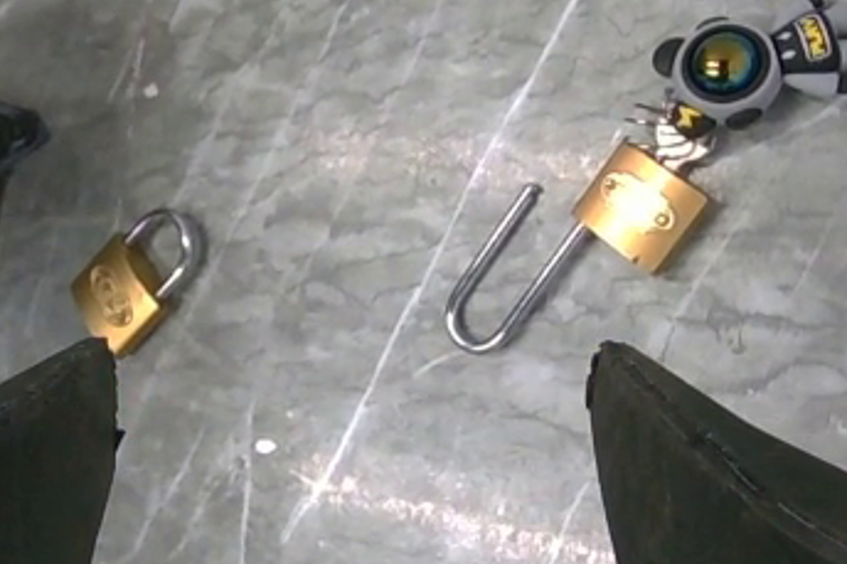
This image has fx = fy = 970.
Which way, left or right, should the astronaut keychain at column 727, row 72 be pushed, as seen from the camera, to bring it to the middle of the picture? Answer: left
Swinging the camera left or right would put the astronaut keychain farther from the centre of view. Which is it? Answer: left
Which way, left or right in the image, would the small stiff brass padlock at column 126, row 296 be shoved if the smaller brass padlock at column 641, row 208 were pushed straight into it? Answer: left
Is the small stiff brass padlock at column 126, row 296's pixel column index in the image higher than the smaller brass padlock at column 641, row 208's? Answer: no
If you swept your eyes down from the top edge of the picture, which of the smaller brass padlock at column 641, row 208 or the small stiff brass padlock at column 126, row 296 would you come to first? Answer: the smaller brass padlock
